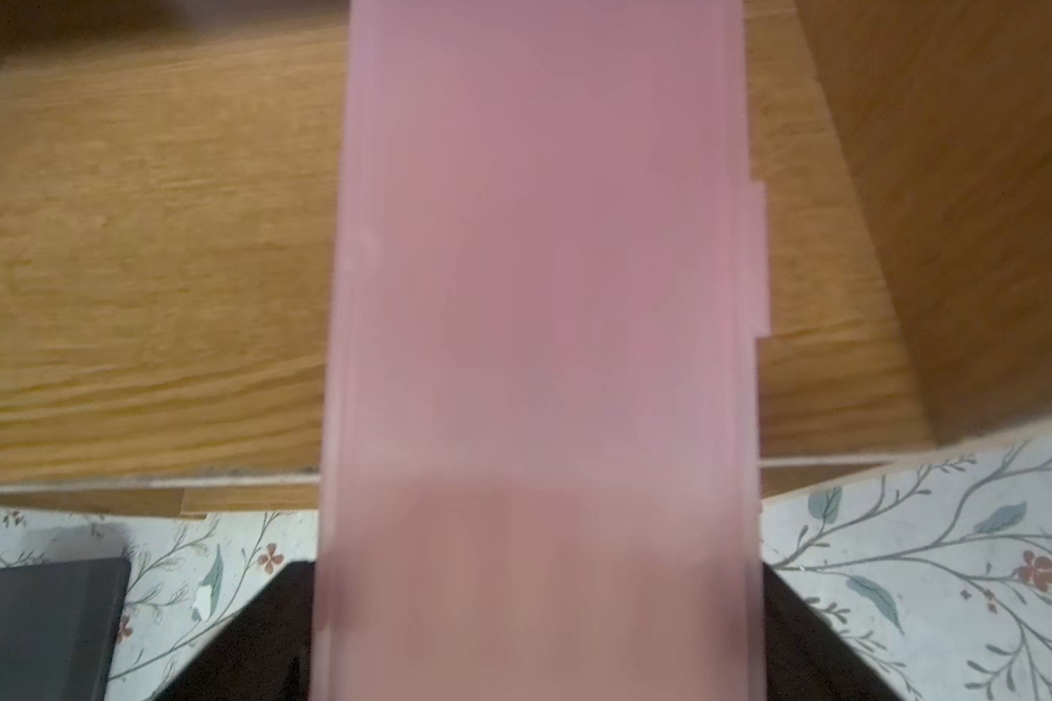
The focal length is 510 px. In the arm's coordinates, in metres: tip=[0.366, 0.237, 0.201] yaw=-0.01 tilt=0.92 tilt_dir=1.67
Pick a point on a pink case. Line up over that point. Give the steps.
Pink case: pixel (535, 251)
Going straight down, the gripper lands at: (535, 594)
Error right in the image ≈ 0.005 m
Error up in the image ≈ 0.050 m
Image right, in the arm's axes = (cos(yaw), sin(yaw)) = (cos(-0.01), sin(-0.01)) = (1.000, -0.010)
Image up, in the arm's axes = (-sin(yaw), cos(yaw)) = (0.010, 1.000)
Move = error right * image right + error up * image up = 0.005 * (1.000, -0.010) + 0.050 * (0.010, 1.000) = (0.005, 0.050) m
New position = tip + move = (0.366, 0.237) + (0.005, 0.050) = (0.371, 0.287) m
Length of the move = sqrt(0.005^2 + 0.050^2) = 0.050 m
Lined up before moving (within 0.02 m)? 0.050 >= 0.02, so no
